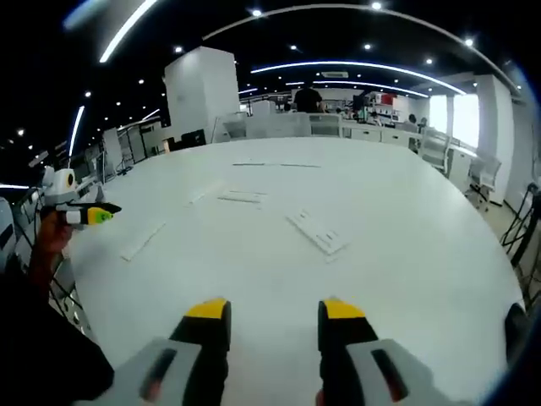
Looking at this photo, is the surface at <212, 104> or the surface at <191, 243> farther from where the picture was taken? the surface at <212, 104>
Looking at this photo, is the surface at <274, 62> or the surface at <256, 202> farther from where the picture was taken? the surface at <274, 62>
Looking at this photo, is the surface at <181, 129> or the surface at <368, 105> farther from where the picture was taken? the surface at <368, 105>
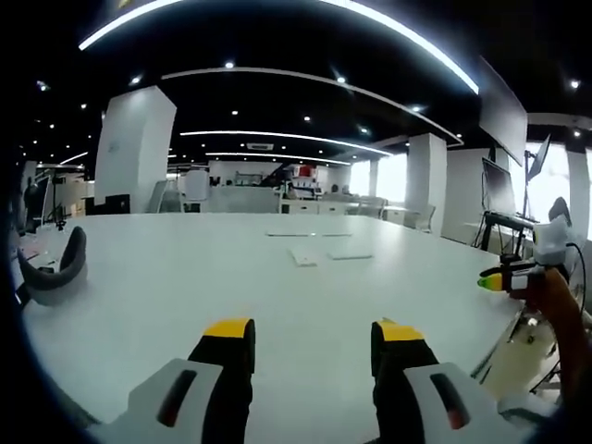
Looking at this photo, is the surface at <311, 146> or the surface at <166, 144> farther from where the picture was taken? the surface at <311, 146>
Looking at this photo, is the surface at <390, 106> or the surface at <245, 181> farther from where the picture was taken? the surface at <245, 181>
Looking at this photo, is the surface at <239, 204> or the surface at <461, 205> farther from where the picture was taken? the surface at <461, 205>
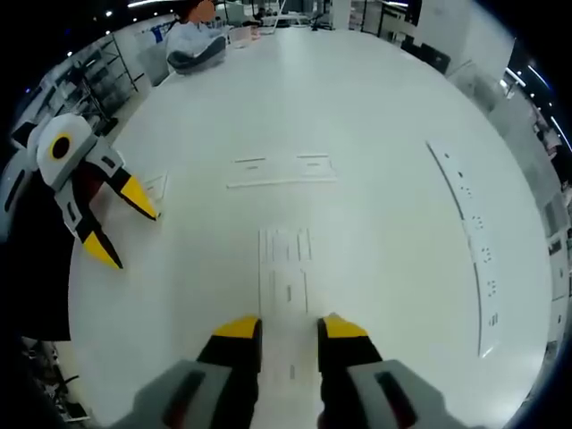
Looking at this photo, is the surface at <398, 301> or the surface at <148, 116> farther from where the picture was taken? the surface at <148, 116>
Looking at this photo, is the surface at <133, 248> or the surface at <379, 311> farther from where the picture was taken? the surface at <133, 248>
